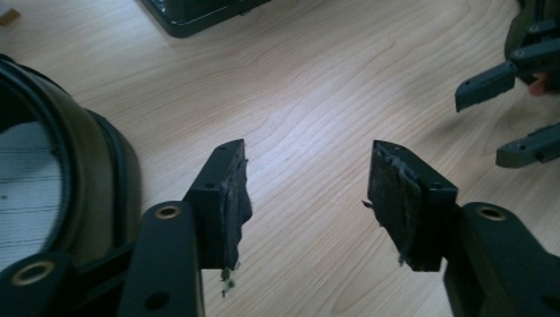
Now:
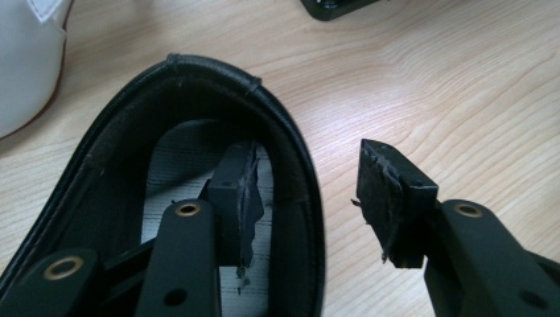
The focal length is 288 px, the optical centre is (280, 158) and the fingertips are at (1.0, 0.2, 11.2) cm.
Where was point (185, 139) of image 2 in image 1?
[14, 140]
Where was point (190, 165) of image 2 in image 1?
[24, 163]
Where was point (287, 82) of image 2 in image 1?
[147, 91]
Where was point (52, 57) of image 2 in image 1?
out of view
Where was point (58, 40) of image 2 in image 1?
out of view
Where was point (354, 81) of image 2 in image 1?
[211, 83]
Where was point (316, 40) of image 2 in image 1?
[174, 53]
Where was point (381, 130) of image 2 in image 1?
[238, 120]
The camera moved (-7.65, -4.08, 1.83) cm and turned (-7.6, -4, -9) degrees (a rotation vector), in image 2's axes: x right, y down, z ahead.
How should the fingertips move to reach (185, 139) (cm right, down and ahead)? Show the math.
Same point in image 1: (14, 140)
Lens distortion: small
Without the rotation = (14, 140) rotated by (7.6, 4, 9) degrees = (51, 65)
Disparity in x = 51 − 185 = -134 px
Pixels from centre = 51 − 280 = -229 px
Depth = (focal length × move right − pixels from centre × move ahead) ÷ disparity = (288 × (-7.65) − (-229) × 1.83) ÷ (-134) = (-2203.2 − (-419.07)) ÷ (-134) = -1784.13 ÷ (-134) = 13.3 cm
Right of the camera = (x − centre x) × depth ÷ focal length = (185 − 280) × 13.3 ÷ 288 = -4.4 cm
Down from the camera = (y − centre y) × depth ÷ focal length = (139 − 158) × 13.3 ÷ 288 = -0.9 cm
From the fingertips = (right, down, depth) − fingertips = (-4.4, -0.9, 13.3) − (1.0, 0.2, 11.2) = (-5.4, -1.1, 2.1) cm
Would the fingertips close on that exact spot? no
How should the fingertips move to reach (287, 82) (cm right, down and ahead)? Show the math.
Same point in image 1: (147, 91)
Lens distortion: small
Without the rotation = (147, 91) rotated by (7.6, 4, 9) degrees = (180, 33)
Disparity in x = 180 − 287 = -107 px
Pixels from centre = 180 − 280 = -100 px
Depth = (focal length × move right − pixels from centre × move ahead) ÷ disparity = (288 × (-7.65) − (-100) × 1.83) ÷ (-107) = (-2203.2 − (-183)) ÷ (-107) = -2020.2 ÷ (-107) = 18.9 cm
Right of the camera = (x − centre x) × depth ÷ focal length = (287 − 280) × 18.9 ÷ 288 = 0.5 cm
Down from the camera = (y − centre y) × depth ÷ focal length = (82 − 158) × 18.9 ÷ 288 = -5.0 cm
From the fingertips = (right, down, depth) − fingertips = (0.5, -5.0, 18.9) − (1.0, 0.2, 11.2) = (-0.5, -5.2, 7.7) cm
Would the fingertips close on that exact spot? no
